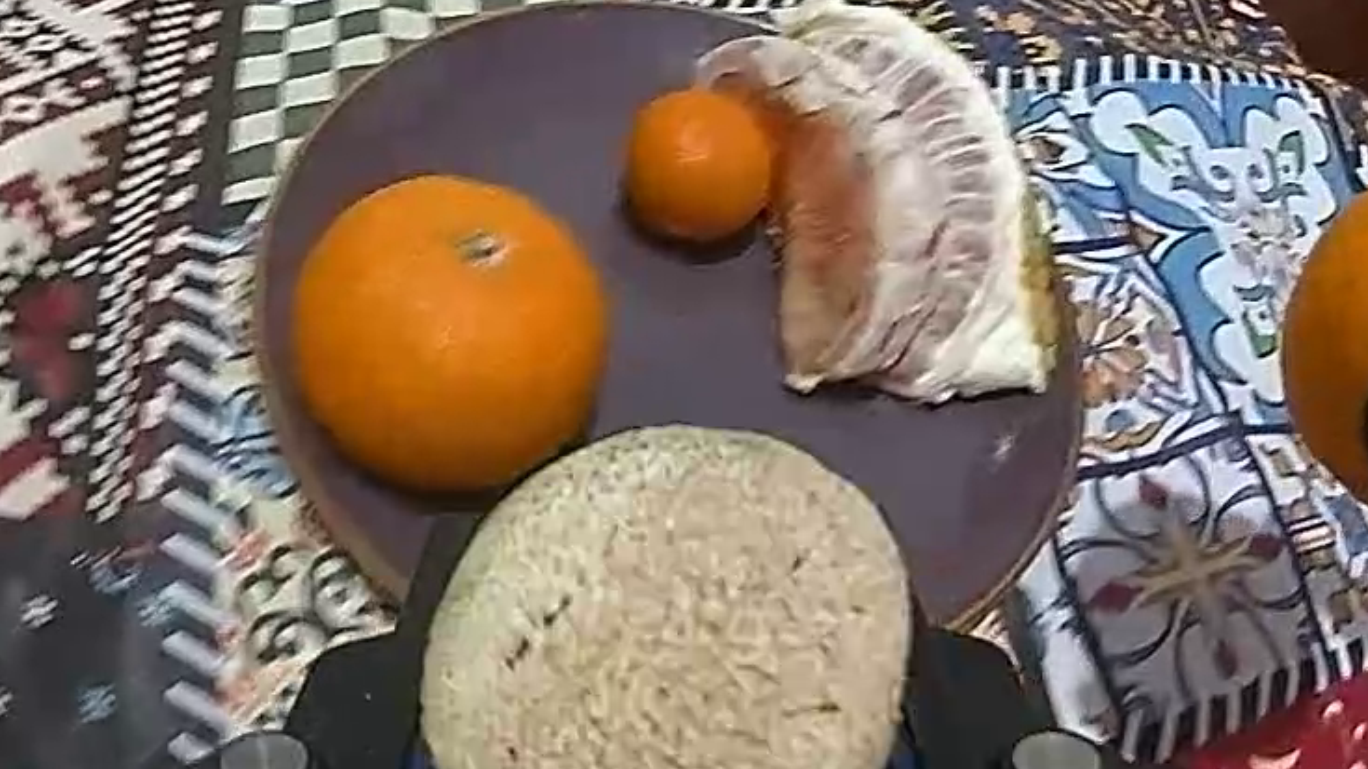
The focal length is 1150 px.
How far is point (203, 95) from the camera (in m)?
0.30
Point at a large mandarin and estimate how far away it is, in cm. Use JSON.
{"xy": [451, 328], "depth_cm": 20.6}
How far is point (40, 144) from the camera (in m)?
0.25
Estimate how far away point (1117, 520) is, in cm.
25.8
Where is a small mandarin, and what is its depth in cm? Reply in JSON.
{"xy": [702, 166], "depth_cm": 27.2}
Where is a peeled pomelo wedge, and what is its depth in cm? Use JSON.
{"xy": [898, 231], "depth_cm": 25.5}
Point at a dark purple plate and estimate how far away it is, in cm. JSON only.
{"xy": [665, 362], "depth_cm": 26.6}
